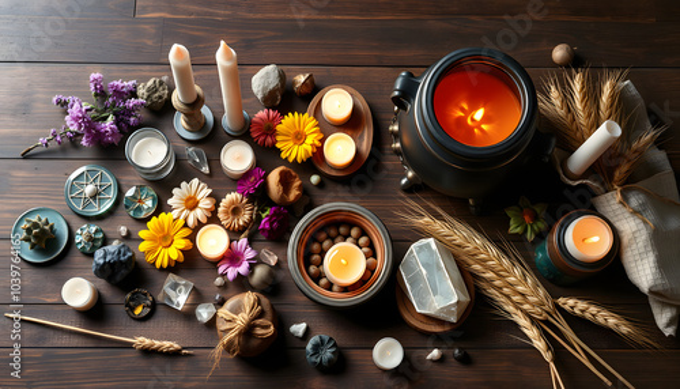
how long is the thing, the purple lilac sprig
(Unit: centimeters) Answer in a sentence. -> That's around 15.7 cm.
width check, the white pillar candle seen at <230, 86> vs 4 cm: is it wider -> No
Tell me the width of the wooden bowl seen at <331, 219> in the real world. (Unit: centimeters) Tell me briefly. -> Approximately 11.7 cm.
